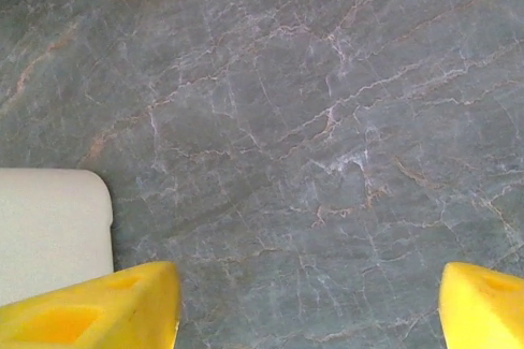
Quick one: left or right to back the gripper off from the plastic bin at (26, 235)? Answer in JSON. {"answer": "right"}
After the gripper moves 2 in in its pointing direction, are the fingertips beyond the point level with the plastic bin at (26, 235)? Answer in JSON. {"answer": false}
